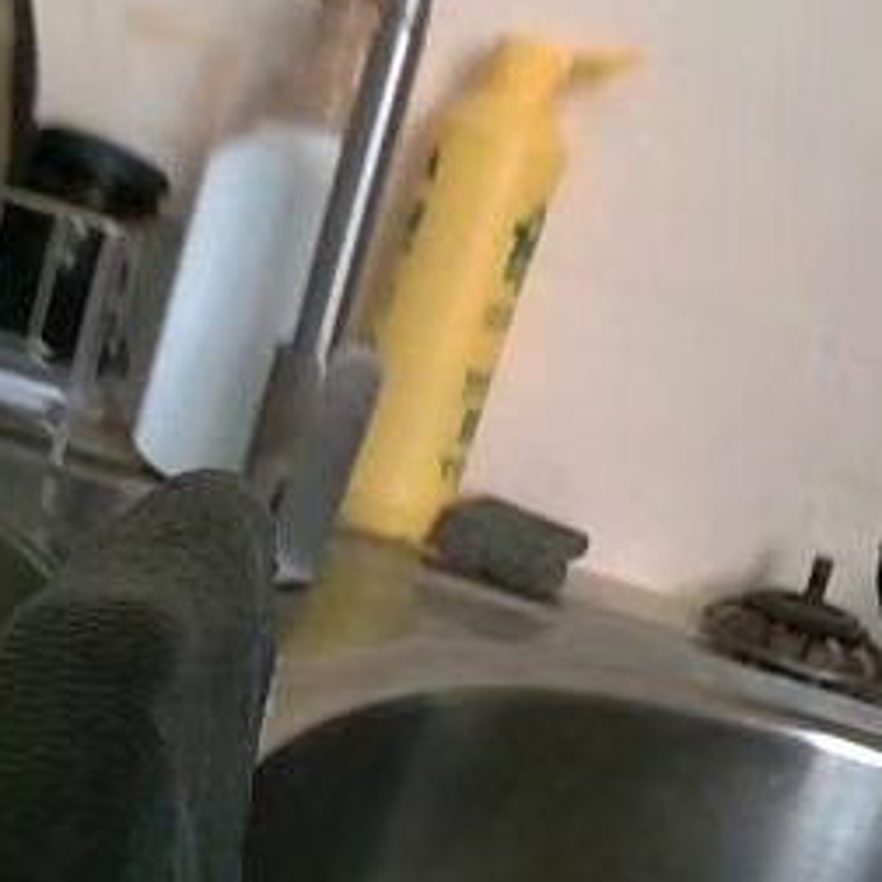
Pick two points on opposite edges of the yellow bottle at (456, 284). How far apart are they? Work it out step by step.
Physical size ≈ 19.1 cm
Edges: (358, 527), (553, 48)
Apparent size = √((553 - 358)² + (527 - 48)²) = 517 px
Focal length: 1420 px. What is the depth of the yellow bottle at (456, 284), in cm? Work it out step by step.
Depth = focal length × physical size / apparent size = 1420 × 19.1 / 517 = 52.5 cm
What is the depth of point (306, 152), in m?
0.49
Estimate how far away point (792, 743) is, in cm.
47.8
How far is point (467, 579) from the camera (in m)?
0.52
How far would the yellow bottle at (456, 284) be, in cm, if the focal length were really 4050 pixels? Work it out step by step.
Depth = focal length × physical size / apparent size = 4050 × 19.1 / 517 = 149.6 cm
